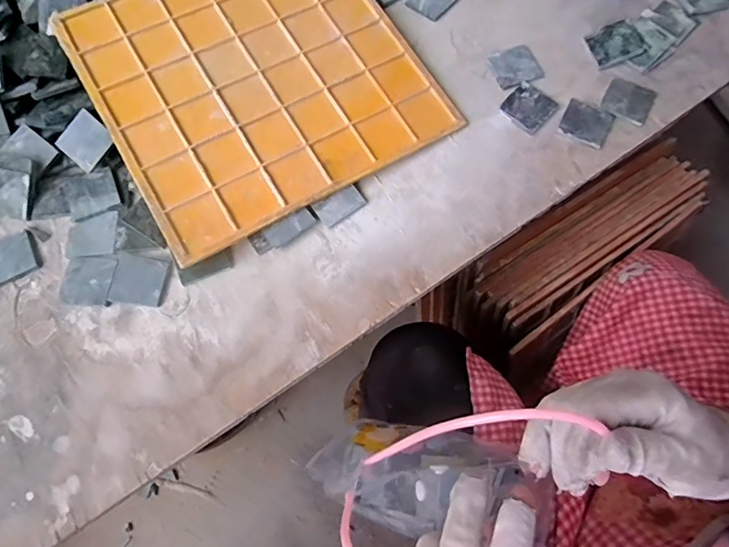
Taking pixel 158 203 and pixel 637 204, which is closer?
pixel 158 203

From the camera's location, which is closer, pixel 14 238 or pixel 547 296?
pixel 14 238

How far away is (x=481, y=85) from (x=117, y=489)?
21.00 inches

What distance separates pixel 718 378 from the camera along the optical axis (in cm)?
47.2

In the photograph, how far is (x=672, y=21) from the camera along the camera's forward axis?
580mm

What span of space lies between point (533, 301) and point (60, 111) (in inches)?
22.37

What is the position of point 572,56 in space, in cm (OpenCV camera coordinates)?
(23.8, -24.7, 56.2)

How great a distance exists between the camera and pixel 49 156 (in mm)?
517

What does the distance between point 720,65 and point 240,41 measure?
54.5 centimetres

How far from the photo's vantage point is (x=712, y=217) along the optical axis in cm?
98.8

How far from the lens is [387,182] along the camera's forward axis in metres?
0.509

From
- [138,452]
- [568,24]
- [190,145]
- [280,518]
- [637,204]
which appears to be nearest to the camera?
[138,452]

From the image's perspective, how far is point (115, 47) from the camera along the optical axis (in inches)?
20.15

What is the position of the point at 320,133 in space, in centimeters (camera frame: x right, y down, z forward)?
(-4.5, -14.4, 50.6)

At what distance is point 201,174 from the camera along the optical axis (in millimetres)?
482

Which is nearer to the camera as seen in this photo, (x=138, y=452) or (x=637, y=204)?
(x=138, y=452)

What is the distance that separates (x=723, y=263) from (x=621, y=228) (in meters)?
0.524

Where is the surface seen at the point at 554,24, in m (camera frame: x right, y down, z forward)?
(0.220, -0.289, 0.571)

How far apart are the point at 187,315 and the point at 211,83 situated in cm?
24.2

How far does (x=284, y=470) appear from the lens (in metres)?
0.884

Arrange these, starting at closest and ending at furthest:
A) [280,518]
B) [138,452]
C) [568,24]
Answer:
[138,452]
[568,24]
[280,518]

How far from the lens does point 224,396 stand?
1.463 ft

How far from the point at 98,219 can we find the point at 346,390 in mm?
544
